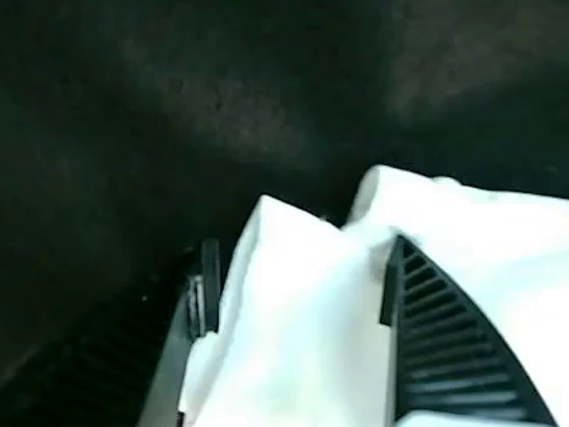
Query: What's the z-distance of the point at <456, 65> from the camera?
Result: Roughly 5.4 inches from the viewpoint.
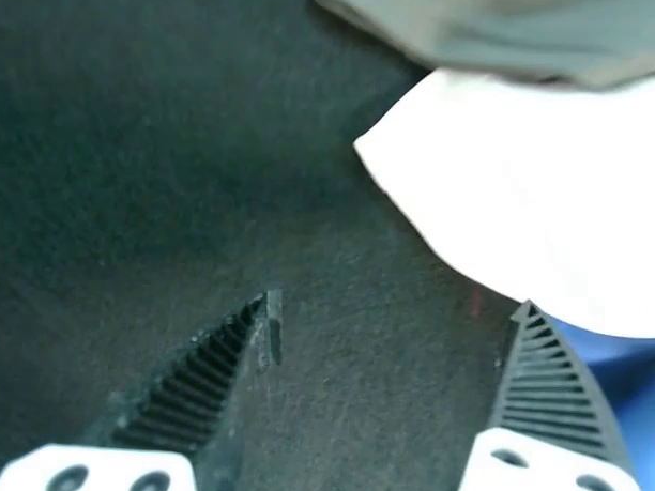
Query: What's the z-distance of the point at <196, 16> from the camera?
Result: Roughly 8.2 inches from the viewpoint.
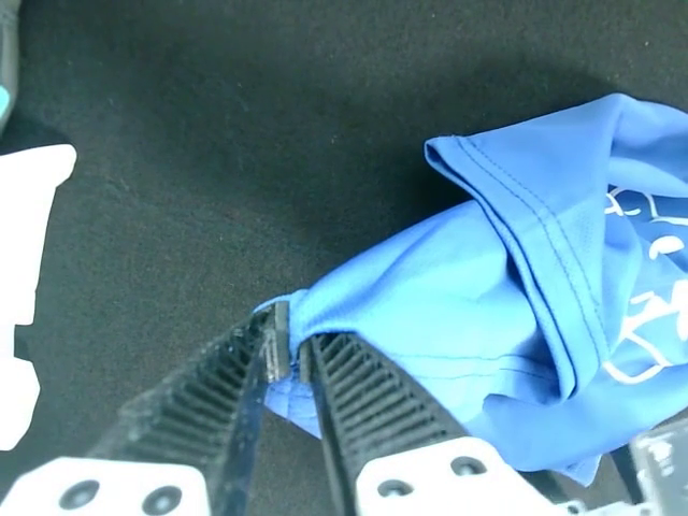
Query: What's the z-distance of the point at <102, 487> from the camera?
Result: Roughly 2.8 inches from the viewpoint.
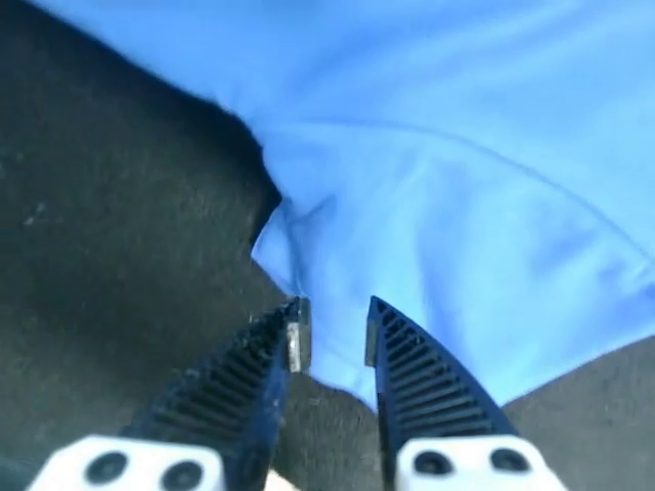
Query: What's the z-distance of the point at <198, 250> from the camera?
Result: Roughly 6.0 inches from the viewpoint.
